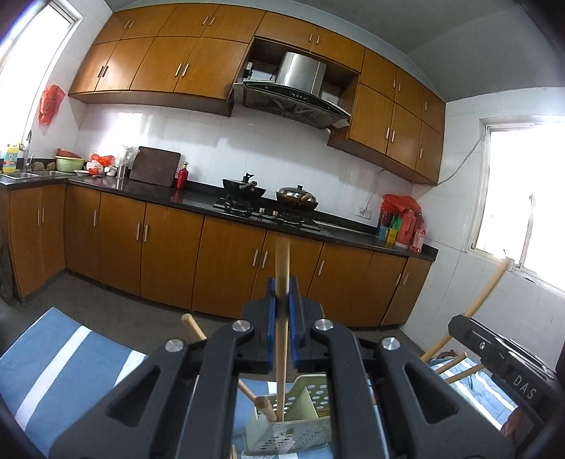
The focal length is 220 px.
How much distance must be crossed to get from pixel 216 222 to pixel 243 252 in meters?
0.244

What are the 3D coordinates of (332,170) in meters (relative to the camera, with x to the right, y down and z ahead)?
(0.454, -0.540, 1.871)

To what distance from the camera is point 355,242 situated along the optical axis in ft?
4.693

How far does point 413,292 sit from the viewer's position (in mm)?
1661

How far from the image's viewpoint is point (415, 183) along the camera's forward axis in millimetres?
2005

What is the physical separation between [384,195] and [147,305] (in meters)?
2.304

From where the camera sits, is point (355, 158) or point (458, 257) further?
point (355, 158)

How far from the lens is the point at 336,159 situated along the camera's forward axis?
1.856 metres

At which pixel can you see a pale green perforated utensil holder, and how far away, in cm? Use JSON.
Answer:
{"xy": [303, 405], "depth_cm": 20.4}

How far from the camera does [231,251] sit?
128.2 cm

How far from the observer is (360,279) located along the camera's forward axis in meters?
1.501

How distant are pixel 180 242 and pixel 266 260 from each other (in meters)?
0.543

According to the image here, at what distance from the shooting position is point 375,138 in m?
1.502

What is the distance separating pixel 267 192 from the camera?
5.914 feet

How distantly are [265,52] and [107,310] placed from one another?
227.4 cm

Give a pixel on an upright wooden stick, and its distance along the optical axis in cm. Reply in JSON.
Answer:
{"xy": [283, 335], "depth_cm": 11.0}

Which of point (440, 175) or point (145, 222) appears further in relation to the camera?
point (440, 175)

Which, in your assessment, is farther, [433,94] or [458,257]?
[433,94]

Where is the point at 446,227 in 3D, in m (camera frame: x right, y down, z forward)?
(1.505, -0.024, 1.559)
